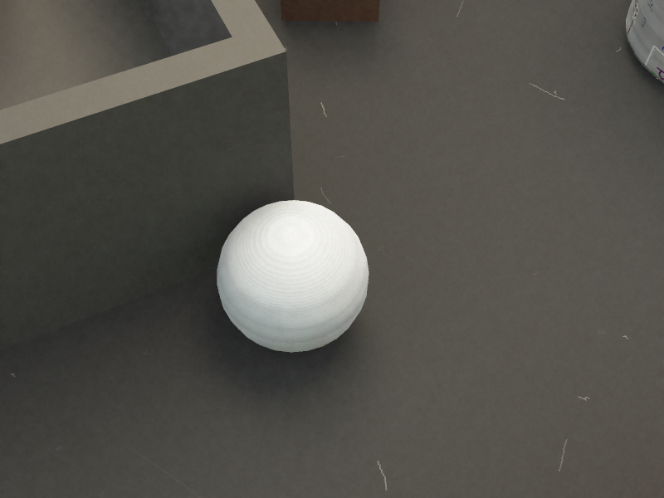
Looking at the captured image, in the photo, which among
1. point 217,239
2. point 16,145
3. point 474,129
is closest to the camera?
point 16,145

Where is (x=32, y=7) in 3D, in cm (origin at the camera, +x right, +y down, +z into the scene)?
(-10.8, -8.7, 29.2)

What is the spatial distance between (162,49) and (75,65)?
0.098 ft

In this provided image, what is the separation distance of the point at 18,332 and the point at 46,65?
10.4 centimetres

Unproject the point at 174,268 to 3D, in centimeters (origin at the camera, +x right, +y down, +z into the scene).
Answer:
(-4.4, 0.6, 22.8)

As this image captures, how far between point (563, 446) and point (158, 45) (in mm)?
187

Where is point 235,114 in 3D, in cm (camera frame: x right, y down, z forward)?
(-2.3, -3.2, 18.8)

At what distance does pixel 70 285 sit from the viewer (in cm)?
21.2

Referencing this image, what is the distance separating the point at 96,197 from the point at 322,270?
2.21 inches

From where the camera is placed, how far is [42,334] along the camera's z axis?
22.4cm

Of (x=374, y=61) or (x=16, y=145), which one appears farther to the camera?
(x=374, y=61)

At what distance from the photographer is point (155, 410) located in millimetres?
213

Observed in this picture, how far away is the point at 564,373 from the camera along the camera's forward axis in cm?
21.9

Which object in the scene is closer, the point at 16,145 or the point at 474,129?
the point at 16,145

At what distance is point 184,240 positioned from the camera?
0.22 metres

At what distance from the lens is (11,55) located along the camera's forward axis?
279 millimetres

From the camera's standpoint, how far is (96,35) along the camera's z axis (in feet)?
0.93

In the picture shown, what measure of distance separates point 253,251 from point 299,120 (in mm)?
85

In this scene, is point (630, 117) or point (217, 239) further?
point (630, 117)

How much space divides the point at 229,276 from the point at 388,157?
0.272 ft

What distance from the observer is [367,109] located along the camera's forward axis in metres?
0.27

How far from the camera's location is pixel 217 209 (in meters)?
0.21

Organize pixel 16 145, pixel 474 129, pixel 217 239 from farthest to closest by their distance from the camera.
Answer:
pixel 474 129 > pixel 217 239 > pixel 16 145
